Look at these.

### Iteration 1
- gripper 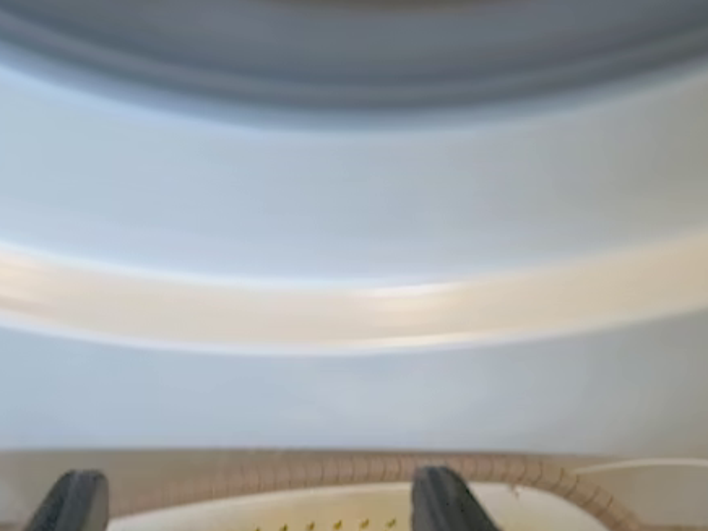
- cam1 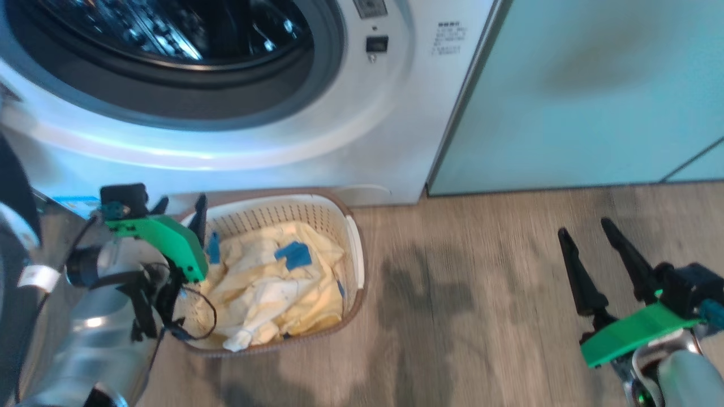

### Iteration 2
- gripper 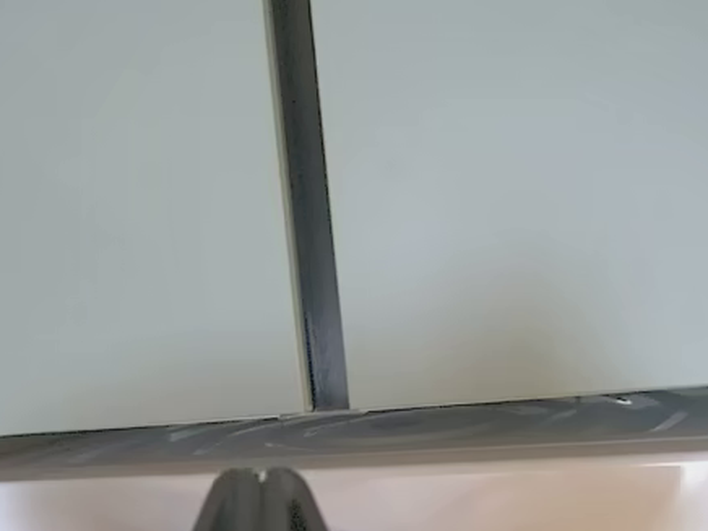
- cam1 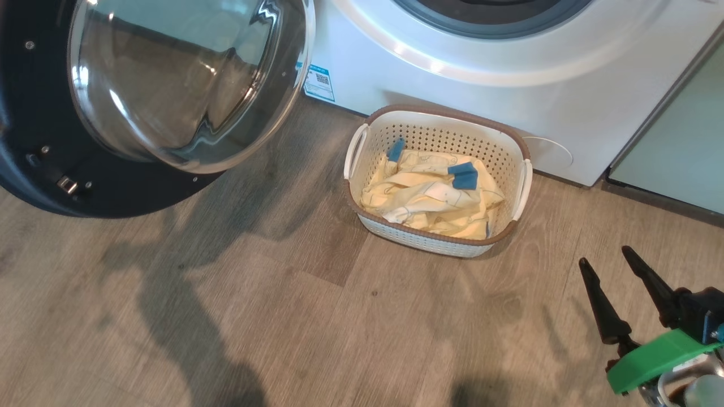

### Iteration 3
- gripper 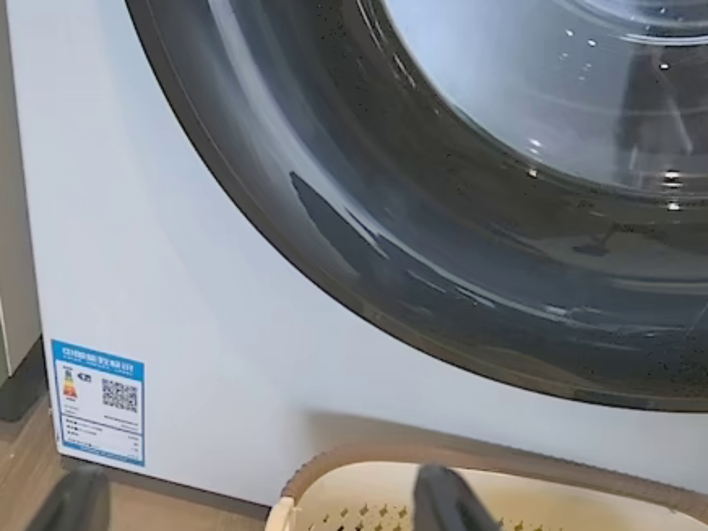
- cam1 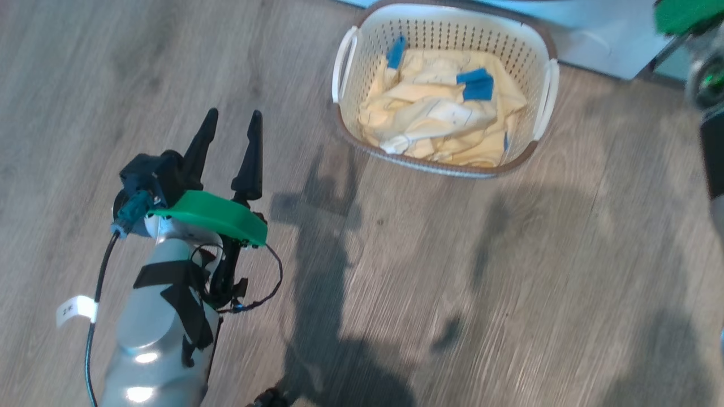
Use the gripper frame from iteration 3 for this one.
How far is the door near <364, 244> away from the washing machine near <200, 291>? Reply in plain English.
Roughly 0.125 m in a straight line.
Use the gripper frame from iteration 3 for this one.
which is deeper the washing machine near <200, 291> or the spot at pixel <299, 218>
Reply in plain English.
The washing machine near <200, 291> is farther.
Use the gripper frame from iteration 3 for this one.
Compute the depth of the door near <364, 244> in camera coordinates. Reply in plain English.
The depth is 0.381 m.
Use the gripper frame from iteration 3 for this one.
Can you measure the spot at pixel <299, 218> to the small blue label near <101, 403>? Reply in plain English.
That's roughly 0.249 m.
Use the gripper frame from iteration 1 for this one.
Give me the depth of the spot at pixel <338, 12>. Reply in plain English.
I'd say 0.167 m.
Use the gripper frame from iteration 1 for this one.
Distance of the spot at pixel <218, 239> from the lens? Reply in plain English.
0.215 m from the camera.
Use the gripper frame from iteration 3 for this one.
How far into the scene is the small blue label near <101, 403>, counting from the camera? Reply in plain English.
About 0.536 m from the camera.
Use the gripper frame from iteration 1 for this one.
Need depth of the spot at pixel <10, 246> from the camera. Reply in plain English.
Its depth is about 0.206 m.
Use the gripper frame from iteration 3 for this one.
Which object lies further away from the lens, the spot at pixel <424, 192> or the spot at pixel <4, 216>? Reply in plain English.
I'd go with the spot at pixel <4, 216>.
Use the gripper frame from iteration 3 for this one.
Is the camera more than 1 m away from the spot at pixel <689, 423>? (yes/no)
no
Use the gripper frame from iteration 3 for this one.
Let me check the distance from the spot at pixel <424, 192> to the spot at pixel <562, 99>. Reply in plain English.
~0.071 m
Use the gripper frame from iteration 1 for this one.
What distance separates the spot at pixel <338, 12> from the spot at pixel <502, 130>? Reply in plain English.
It comes to 0.051 m.
